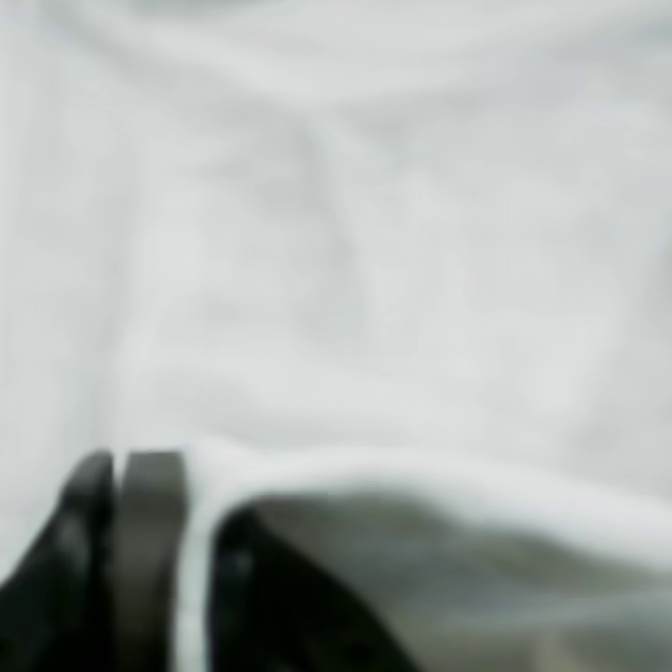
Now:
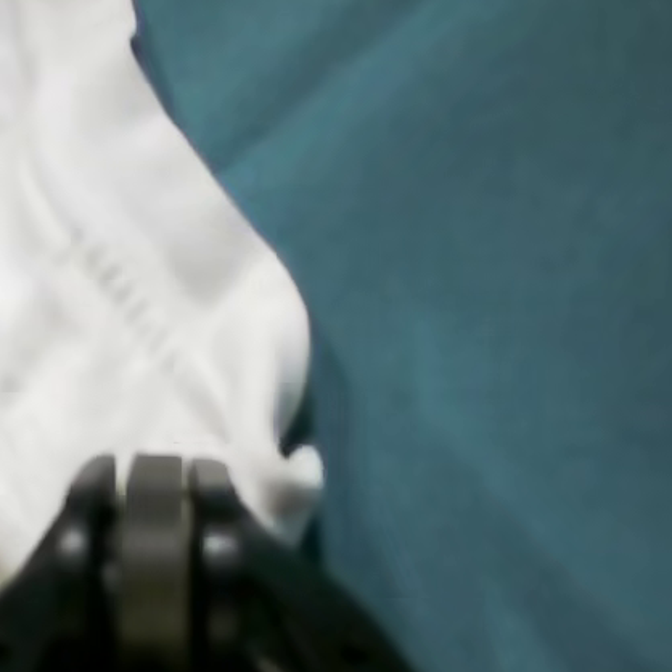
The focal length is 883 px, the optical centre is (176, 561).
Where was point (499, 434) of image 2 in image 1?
out of view
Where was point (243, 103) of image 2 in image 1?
out of view
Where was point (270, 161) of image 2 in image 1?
out of view
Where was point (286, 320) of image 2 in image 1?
out of view
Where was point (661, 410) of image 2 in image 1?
out of view
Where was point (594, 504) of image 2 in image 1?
out of view
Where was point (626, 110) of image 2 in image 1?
out of view
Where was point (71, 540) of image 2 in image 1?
on the gripper
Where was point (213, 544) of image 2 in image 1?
on the gripper
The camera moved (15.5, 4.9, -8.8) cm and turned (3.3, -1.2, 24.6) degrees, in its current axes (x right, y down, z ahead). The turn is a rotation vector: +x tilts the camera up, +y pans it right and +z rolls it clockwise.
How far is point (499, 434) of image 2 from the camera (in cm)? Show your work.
Same point in image 1: out of view, so can't triangulate
Depth by eye ≈ 13.4 cm
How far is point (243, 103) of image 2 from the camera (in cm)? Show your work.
Same point in image 1: out of view, so can't triangulate
Depth by eye ≈ 16.9 cm
